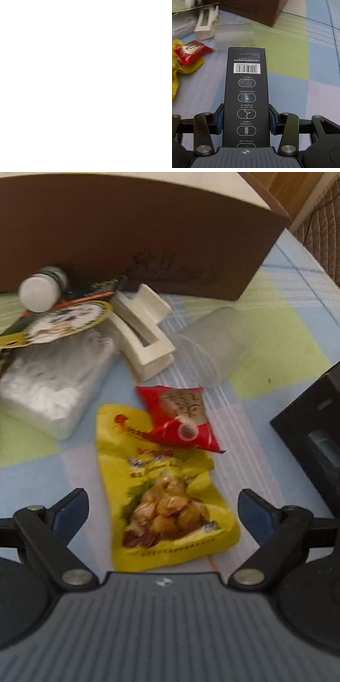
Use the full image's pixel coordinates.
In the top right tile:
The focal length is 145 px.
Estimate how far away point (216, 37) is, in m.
0.247
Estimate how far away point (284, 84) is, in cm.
23.6
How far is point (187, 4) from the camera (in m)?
0.295
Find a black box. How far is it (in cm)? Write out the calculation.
Pixel: (246, 86)
Edge pixels: (224, 97), (268, 97)
Size in pixels = 268 - 224 = 44 px
Real size ≈ 3.7 cm
Distance = focal length * real size / size in pixels = 145 * 3.7 / 44 = 12.2 cm
